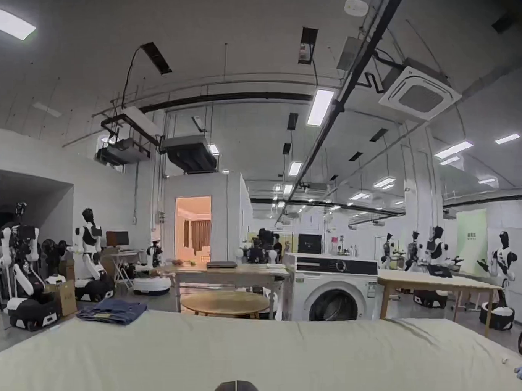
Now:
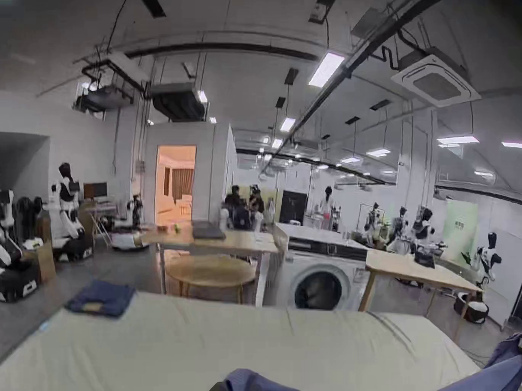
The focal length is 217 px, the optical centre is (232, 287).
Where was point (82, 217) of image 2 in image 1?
[104, 261]
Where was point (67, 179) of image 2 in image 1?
[90, 224]
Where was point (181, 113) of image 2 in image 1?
[195, 165]
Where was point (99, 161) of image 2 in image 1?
[120, 211]
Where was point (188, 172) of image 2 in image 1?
[206, 224]
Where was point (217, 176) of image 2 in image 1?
[233, 224]
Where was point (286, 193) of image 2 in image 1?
[301, 236]
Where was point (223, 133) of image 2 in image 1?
[235, 182]
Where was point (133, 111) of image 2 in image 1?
[150, 165]
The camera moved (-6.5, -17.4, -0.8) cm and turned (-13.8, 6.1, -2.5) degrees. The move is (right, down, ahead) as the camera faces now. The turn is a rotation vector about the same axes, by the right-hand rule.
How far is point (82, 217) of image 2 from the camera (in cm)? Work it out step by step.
In image 1: (104, 261)
Lens distortion: too large to triangulate
Depth ≈ 345.2 cm
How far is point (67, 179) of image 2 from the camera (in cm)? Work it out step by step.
In image 1: (90, 224)
Lens distortion: too large to triangulate
Depth ≈ 239.5 cm
